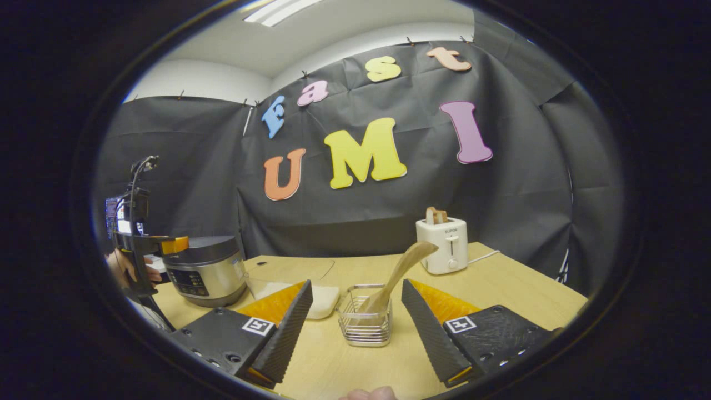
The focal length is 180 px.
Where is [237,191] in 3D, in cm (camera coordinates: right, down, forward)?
(-80.0, -18.8, 107.2)

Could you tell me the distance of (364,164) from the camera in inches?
29.40

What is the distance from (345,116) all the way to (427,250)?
2.791 ft

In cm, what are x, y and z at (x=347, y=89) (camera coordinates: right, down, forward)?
(-3.0, -79.2, 78.3)

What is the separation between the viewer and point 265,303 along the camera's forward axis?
0.096 metres

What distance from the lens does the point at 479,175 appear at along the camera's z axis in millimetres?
558

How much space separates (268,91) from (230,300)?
236.9 cm

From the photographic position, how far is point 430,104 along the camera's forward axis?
0.593 m

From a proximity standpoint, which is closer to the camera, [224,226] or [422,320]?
[422,320]

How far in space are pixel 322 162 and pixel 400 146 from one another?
38.2 cm

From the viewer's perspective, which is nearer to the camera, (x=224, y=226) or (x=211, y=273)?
(x=211, y=273)

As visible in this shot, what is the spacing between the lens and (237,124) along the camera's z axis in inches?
42.95

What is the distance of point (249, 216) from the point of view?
1033 millimetres

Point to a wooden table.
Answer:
(500, 294)

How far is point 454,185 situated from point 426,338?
66.2 cm

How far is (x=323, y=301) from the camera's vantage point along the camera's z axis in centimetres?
34.1

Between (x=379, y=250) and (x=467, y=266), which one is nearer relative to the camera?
(x=467, y=266)

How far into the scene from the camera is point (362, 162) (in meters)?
0.749
